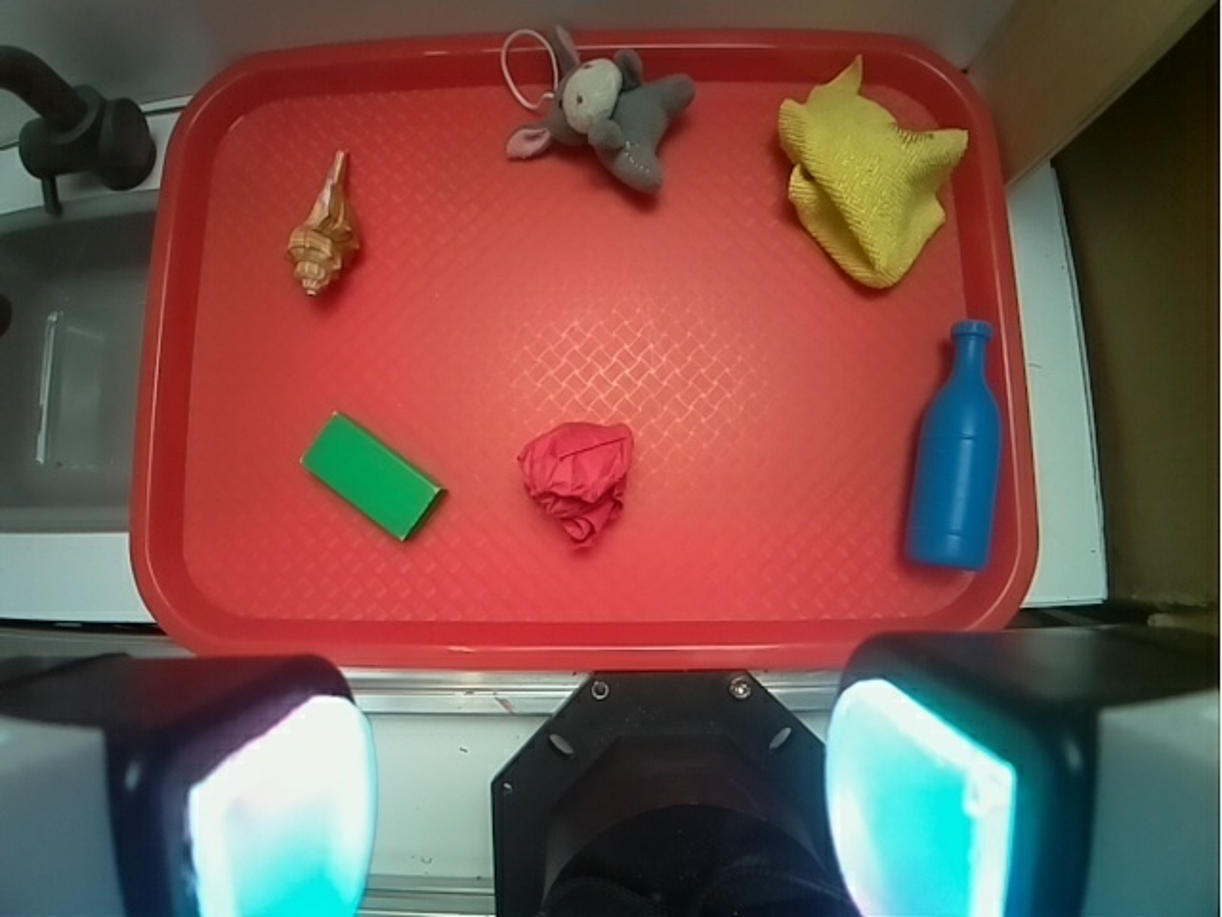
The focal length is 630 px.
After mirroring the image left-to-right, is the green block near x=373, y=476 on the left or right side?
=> Right
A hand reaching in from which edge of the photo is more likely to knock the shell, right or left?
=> Left
